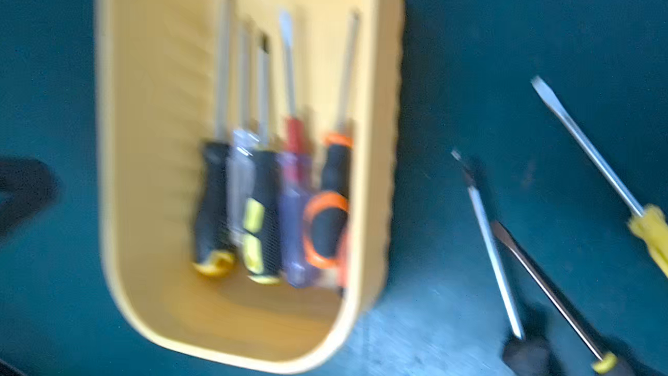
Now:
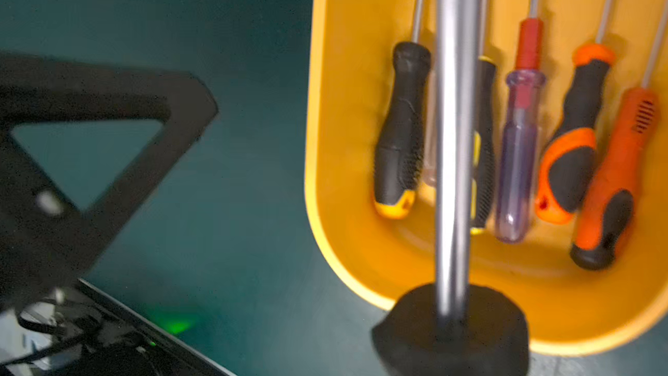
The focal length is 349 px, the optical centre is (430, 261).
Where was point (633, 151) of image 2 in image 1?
hidden
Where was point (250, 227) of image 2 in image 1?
hidden
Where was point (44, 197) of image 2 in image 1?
moved
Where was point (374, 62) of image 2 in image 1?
[182, 157]
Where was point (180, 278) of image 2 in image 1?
[69, 344]
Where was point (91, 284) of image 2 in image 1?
out of view
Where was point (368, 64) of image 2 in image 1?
[173, 160]
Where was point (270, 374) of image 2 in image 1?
out of view
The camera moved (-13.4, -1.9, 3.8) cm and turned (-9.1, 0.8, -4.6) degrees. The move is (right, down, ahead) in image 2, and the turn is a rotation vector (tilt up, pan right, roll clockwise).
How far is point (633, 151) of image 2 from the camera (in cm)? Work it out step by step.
In image 1: hidden, so can't triangulate
Estimated depth ≈ 16.4 cm
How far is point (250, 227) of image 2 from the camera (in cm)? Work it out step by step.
In image 1: hidden, so can't triangulate
Estimated depth ≈ 25.0 cm
